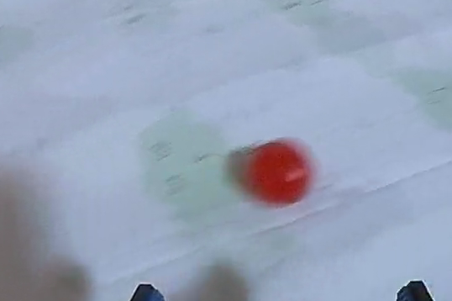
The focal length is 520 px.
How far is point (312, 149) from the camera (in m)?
0.245
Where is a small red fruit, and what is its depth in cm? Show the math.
Position in the image: (278, 172)
Opposite edges: (244, 172), (312, 172)
Size in the image = 312 − 244 = 68 px
Physical size ≈ 2.8 cm
Distance from the camera = focal length × physical size / size in the image = 520 × 2.8 / 68 = 21.4 cm
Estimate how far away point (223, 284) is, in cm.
19.4
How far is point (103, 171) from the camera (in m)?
0.229
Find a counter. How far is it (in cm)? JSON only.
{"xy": [85, 11], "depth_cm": 32.0}
